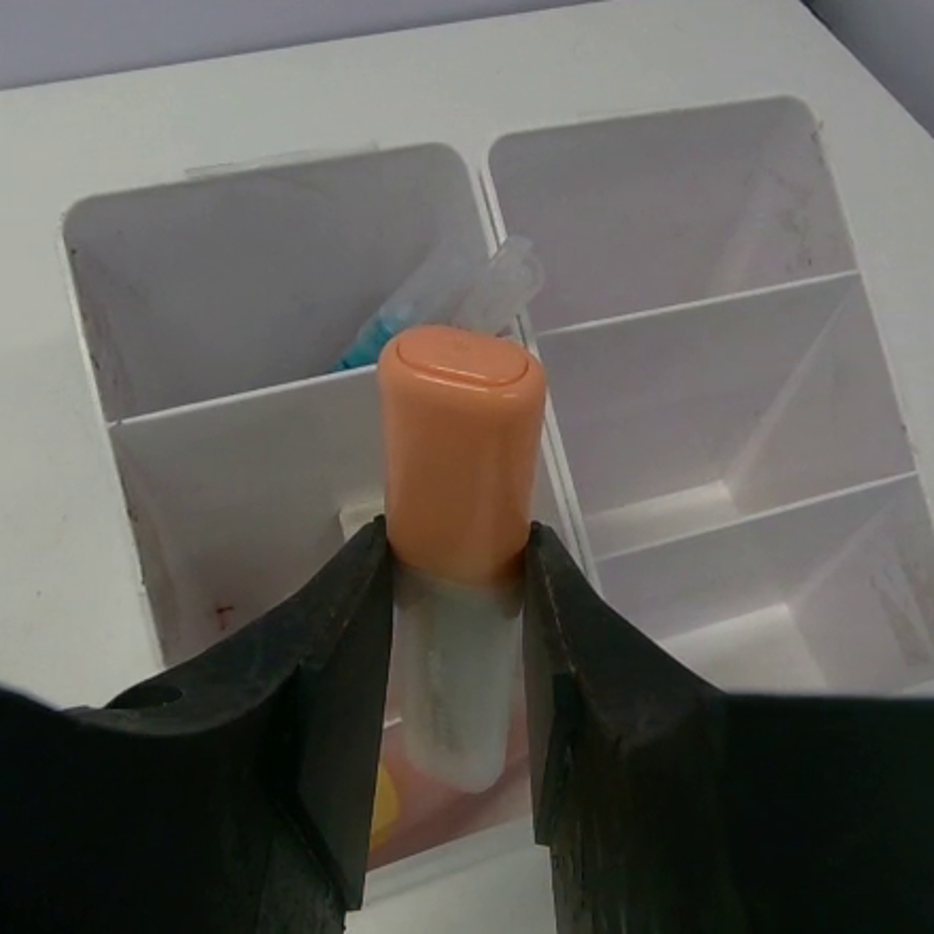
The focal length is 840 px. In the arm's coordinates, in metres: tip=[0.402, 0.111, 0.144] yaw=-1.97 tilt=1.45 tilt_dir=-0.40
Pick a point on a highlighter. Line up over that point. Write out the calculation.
Highlighter: pixel (463, 393)
Spot straight below the gripper: (457, 548)
Gap right in the image: about 0.001 m
Gap up in the image: about 0.004 m
Image right, in the arm's axes = (cos(yaw), sin(yaw)) = (cos(-1.97), sin(-1.97)) = (-0.389, -0.921)
Image up, in the arm's axes = (-sin(yaw), cos(yaw)) = (0.921, -0.389)
Move = gap right * image right + gap up * image up = 0.001 * (-0.389, -0.921) + 0.004 * (0.921, -0.389) = (0.003, -0.002) m
Goal = tip + move = (0.402, 0.111) + (0.003, -0.002) = (0.405, 0.109) m
Distance to move = sqrt(0.003^2 + (-0.002)^2) = 0.004 m
Lined up before moving (within 0.02 m)? 0.004 < 0.02, so yes
